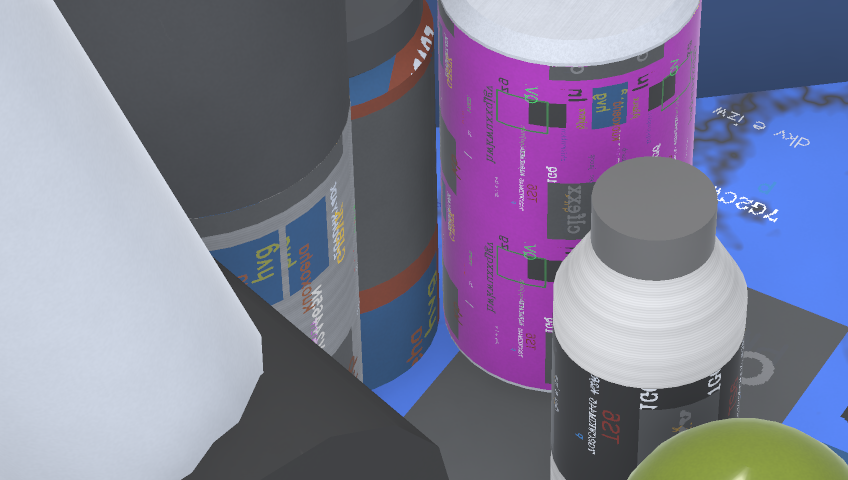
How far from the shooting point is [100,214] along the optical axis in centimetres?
49.9

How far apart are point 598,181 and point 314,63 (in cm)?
11.2

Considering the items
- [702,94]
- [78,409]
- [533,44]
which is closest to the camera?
[78,409]

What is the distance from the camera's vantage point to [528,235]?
2.493ft

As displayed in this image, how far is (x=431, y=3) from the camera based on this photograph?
851 millimetres

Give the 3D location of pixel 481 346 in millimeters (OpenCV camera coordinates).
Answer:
(15, 28, 798)

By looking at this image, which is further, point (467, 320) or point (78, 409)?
point (467, 320)

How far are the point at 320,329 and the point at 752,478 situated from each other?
106 mm

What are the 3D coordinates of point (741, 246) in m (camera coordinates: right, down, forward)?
(0.090, 0.002, 0.843)

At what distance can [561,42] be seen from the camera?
0.72 metres

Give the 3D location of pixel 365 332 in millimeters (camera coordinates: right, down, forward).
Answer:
(-15, 24, 781)

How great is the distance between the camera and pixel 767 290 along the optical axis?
830 mm

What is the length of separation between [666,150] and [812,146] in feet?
0.44

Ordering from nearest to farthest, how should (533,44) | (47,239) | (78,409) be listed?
(47,239) → (78,409) → (533,44)

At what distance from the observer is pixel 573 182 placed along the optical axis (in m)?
0.74

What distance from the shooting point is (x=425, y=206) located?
0.77 meters

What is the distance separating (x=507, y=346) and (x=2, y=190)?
12.90 inches

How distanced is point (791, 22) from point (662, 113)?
14.7 cm

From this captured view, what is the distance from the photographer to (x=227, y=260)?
644mm

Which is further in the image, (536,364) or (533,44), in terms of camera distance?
(536,364)

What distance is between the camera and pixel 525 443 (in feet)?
2.59

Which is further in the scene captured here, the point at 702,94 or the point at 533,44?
the point at 702,94

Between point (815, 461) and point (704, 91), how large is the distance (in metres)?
0.21
